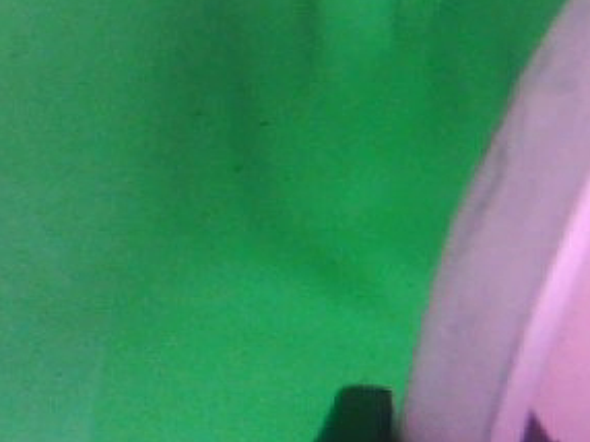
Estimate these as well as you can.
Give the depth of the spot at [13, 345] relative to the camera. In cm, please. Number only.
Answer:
26.0
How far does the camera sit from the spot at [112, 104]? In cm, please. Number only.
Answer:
25.9
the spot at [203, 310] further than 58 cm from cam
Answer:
nope
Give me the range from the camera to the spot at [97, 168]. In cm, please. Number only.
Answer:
26.0
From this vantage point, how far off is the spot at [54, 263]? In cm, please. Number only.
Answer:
26.0
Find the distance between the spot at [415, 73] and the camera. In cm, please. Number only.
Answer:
28.4
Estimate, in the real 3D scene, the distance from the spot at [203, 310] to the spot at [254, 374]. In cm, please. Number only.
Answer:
2.3
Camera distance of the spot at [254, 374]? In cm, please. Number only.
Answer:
28.2
